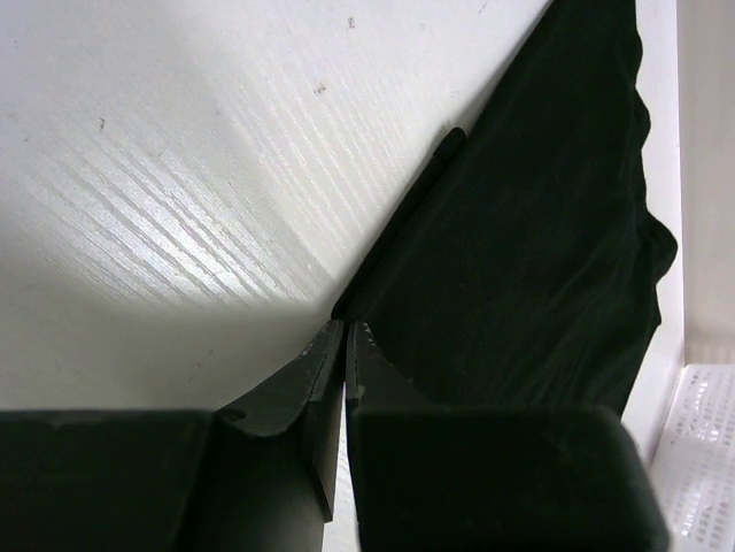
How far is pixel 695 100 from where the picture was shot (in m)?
0.439

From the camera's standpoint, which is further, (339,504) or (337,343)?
(337,343)

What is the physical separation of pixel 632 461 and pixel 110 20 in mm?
117

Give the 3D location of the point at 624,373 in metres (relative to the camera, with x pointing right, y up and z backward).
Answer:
(0.235, -0.080, -0.394)

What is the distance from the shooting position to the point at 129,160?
101 millimetres

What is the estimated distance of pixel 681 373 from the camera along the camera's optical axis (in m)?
0.707

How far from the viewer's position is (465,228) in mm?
193

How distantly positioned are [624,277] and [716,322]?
17.84 inches

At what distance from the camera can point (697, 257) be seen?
0.587m

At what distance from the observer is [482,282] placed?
0.208 meters

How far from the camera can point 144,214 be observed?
0.105 meters

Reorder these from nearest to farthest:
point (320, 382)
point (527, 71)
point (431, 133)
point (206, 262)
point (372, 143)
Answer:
1. point (320, 382)
2. point (206, 262)
3. point (372, 143)
4. point (431, 133)
5. point (527, 71)

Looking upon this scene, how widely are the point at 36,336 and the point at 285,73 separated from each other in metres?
0.091

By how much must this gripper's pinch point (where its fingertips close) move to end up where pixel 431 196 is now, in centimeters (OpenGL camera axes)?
(3.3, 5.0, -2.6)

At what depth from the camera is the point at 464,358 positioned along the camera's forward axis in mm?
207

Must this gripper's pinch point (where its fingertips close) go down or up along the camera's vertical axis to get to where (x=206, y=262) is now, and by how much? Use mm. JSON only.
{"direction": "up", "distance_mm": 22}

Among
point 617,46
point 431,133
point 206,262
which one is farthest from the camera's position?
point 617,46

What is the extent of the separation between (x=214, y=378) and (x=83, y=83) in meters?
0.078

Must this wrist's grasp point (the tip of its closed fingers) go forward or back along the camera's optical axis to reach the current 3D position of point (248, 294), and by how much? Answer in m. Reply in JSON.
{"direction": "back", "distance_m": 0.020}

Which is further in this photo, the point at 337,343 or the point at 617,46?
the point at 617,46

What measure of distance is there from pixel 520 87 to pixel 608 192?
125 millimetres

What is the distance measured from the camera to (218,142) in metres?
0.115

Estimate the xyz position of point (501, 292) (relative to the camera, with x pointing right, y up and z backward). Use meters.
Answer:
(0.070, -0.005, -0.221)

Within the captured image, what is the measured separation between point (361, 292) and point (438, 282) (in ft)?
0.139

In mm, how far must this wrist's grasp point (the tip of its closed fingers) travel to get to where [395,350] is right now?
32

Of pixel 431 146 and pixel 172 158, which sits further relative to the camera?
pixel 431 146

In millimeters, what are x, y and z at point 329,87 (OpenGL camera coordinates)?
(-9, 59, -136)
